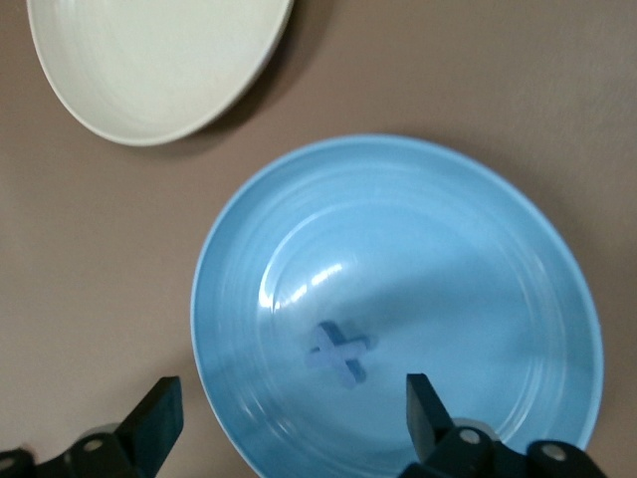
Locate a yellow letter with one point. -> No yellow letter in this image.
Using depth, how far is the spot at pixel column 578, row 44 from the blue X-shaped letter located at column 338, row 355? -> 18.4 centimeters.
